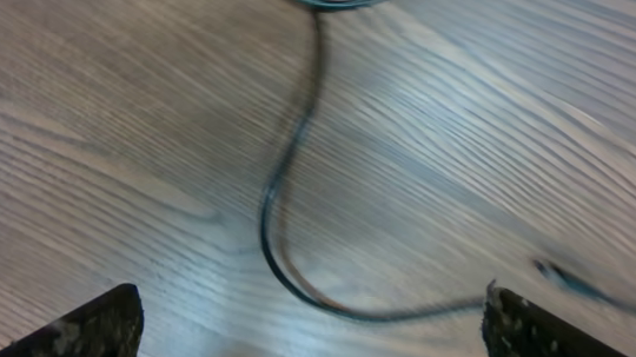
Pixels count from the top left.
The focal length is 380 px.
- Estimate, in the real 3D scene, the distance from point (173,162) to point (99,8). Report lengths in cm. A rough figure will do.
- 10 centimeters
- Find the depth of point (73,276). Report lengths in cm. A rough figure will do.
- 26 centimeters
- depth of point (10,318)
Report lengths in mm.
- 266 millimeters
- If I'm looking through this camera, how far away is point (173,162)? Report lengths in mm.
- 239 millimeters
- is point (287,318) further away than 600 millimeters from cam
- no
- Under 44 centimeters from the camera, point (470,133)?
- yes
